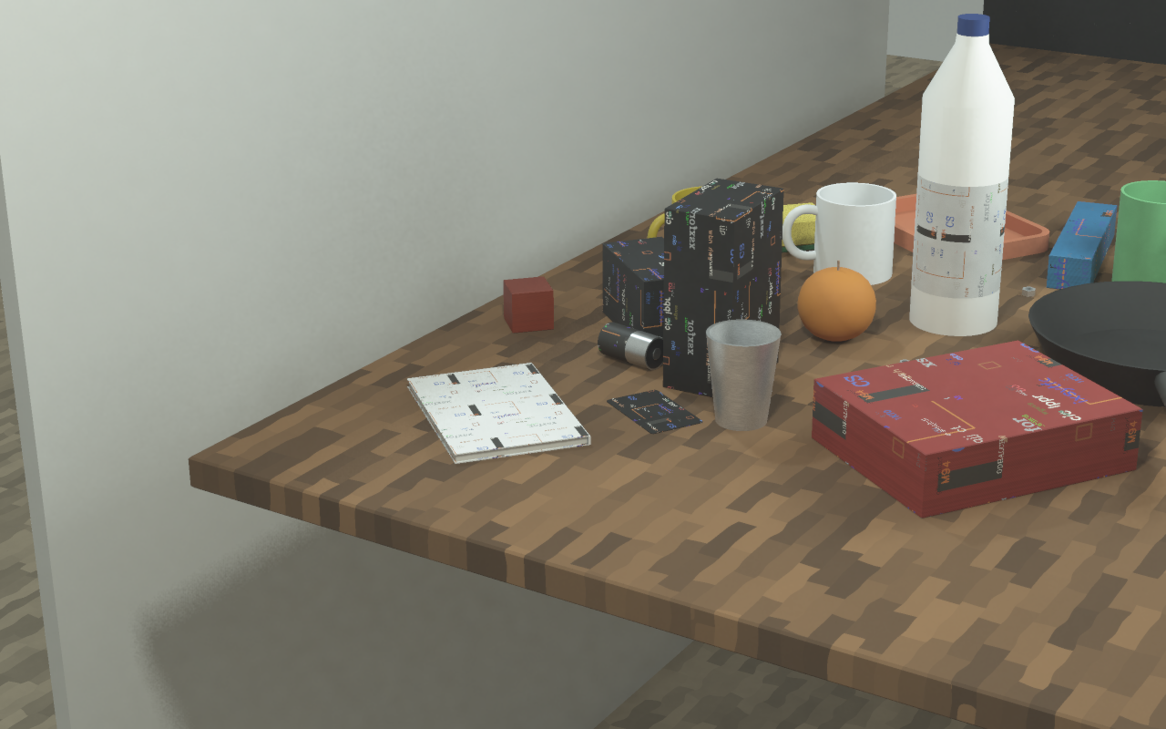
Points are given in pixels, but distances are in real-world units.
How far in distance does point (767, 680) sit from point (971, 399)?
1.384 meters

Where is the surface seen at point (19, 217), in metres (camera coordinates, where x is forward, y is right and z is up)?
(1.724, -0.496, 0.129)

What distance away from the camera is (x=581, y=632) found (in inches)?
108.68

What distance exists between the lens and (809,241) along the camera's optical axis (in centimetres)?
219.8

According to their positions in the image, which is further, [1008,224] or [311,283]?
[1008,224]

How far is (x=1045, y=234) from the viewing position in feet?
7.172

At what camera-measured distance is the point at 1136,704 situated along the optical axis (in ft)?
4.336

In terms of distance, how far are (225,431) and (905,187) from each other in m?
0.913

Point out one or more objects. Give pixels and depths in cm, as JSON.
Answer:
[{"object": "mug", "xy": [850, 230], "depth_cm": 207.0}, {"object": "card", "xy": [654, 411], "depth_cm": 178.4}]

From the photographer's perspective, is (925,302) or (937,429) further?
(925,302)

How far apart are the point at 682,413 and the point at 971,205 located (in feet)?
1.213

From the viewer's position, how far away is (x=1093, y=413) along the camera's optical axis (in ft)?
5.356

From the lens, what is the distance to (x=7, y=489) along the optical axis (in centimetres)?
360.4

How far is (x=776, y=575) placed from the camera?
149.4 cm

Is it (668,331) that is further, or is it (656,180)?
(656,180)

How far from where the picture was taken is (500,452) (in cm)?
169.6

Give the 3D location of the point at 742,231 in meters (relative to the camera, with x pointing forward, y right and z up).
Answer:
(1.760, 0.144, 0.120)

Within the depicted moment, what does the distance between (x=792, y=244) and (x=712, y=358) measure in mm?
418
